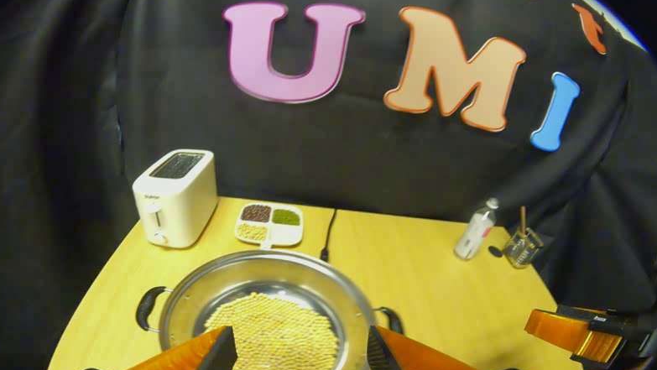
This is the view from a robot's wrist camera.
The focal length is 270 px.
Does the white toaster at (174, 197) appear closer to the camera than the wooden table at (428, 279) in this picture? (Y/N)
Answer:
Y
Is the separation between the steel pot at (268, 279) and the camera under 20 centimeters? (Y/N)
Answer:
N
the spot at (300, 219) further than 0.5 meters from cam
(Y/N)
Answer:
Y
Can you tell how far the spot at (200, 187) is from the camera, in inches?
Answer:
21.1 inches
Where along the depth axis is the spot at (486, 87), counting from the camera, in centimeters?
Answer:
52.4 centimeters
